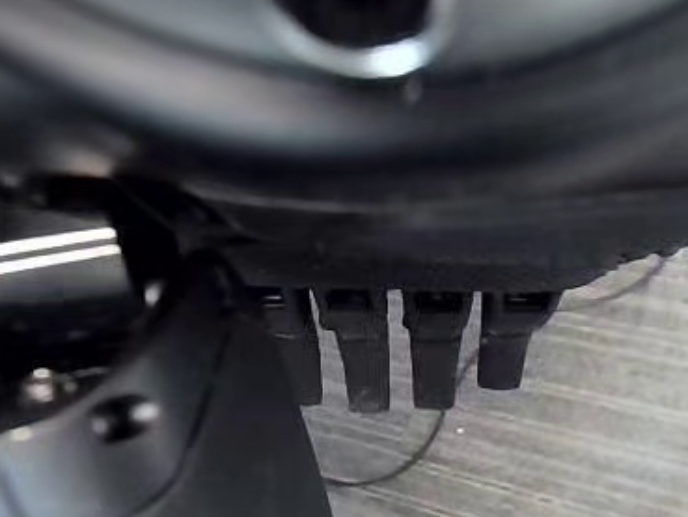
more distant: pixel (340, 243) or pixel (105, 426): Pixel (340, 243).
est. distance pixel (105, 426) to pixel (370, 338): 0.100 metres.
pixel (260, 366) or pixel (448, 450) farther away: Pixel (448, 450).
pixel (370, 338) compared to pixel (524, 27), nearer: Pixel (524, 27).
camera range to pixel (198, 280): 0.067 metres.
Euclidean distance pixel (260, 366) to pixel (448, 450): 0.589 metres.
